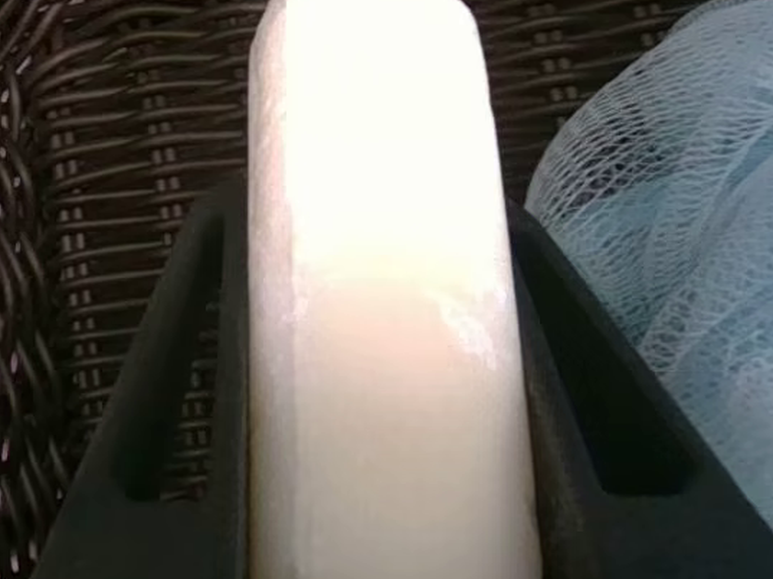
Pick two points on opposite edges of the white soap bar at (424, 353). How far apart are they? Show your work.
Real size: about 2.6 cm
Endpoints: (250, 355), (518, 353)
Size in pixels = sqrt((518 - 250)^2 + (355 - 353)^2) = 268 px
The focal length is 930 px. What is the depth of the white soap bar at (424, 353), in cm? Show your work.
Distance = focal length * real size / size in pixels = 930 * 2.6 / 268 = 9.0 cm
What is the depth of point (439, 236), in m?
0.093
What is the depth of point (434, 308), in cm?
9.1
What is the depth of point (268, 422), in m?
0.089
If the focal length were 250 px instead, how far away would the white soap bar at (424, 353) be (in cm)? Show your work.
Distance = focal length * real size / size in pixels = 250 * 2.6 / 268 = 2.4 cm
